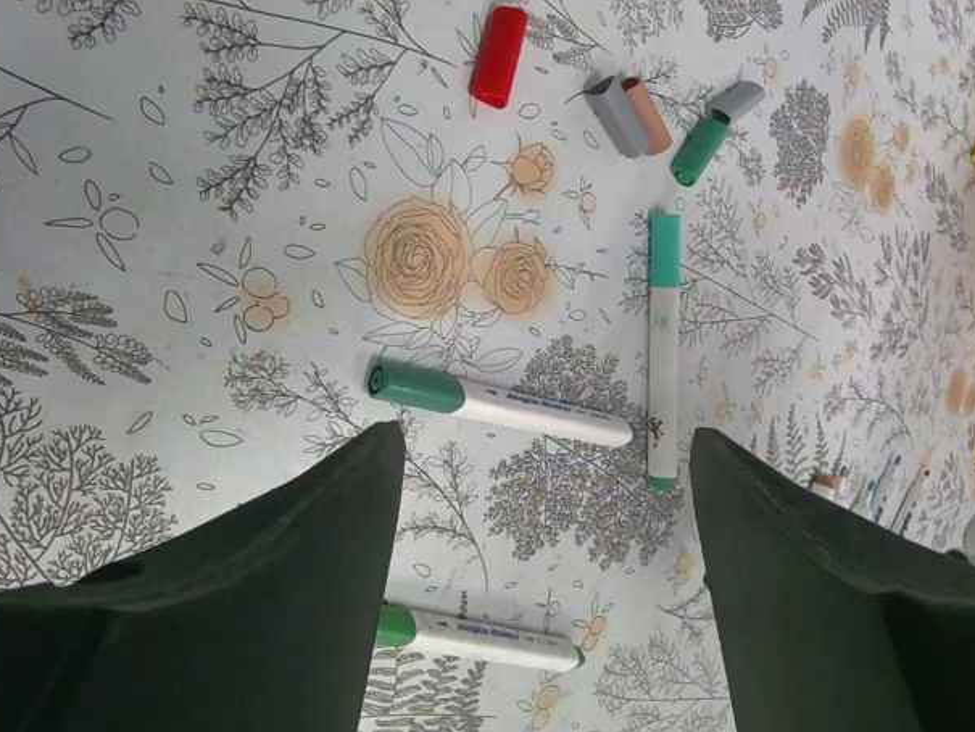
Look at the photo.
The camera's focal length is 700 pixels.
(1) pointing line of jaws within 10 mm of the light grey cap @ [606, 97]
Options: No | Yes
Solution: No
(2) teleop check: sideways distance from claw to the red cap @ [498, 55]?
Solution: 18 mm left
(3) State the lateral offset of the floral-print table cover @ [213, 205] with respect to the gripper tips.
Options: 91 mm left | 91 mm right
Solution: 91 mm left
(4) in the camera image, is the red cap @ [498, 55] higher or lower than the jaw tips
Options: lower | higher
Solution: higher
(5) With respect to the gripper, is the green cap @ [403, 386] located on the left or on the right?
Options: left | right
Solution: left
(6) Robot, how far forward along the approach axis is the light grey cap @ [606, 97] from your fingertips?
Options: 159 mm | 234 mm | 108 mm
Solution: 159 mm
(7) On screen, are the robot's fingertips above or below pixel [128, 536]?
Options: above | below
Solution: above
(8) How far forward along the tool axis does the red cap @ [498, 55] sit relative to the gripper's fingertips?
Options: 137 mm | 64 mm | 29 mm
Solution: 137 mm
